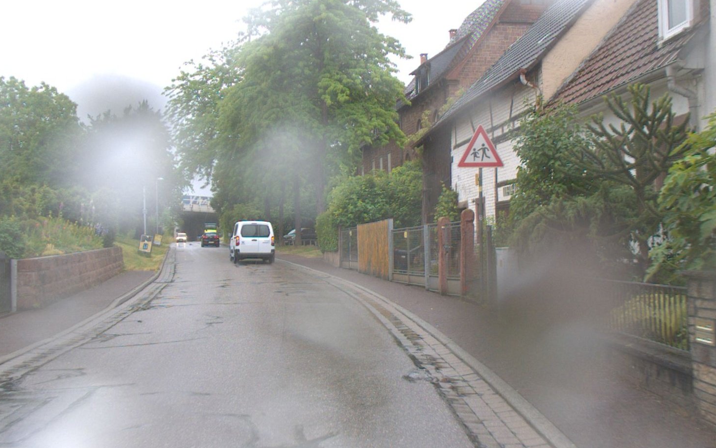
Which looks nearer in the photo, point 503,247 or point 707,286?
point 707,286

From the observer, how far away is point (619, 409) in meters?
6.25

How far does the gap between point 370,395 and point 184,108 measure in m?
62.2

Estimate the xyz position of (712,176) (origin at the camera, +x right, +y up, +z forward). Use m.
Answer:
(2.82, 0.36, 6.32)

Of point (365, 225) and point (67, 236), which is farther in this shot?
point (365, 225)

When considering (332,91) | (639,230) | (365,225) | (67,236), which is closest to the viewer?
(639,230)

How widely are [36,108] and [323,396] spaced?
69.0 m

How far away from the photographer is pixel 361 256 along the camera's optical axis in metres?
26.4

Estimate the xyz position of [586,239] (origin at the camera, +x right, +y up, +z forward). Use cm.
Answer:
(323, -21, 1121)

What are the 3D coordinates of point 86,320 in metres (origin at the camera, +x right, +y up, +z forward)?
(-4.68, -1.59, 13.58)

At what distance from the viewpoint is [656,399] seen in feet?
21.4

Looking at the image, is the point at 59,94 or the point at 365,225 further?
the point at 59,94

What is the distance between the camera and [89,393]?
24.7ft

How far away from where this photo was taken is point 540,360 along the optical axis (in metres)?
8.47

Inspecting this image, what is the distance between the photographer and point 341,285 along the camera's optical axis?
21.0 metres

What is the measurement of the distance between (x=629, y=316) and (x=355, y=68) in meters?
35.1

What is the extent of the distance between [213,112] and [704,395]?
203ft

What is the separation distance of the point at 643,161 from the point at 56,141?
30042mm

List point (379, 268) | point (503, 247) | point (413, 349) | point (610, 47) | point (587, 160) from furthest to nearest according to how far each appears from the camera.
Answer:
1. point (379, 268)
2. point (610, 47)
3. point (503, 247)
4. point (587, 160)
5. point (413, 349)

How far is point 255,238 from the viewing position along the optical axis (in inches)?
1337

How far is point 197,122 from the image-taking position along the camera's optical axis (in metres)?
63.1

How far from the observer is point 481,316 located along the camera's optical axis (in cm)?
1267

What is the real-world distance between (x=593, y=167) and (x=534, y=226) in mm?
1220
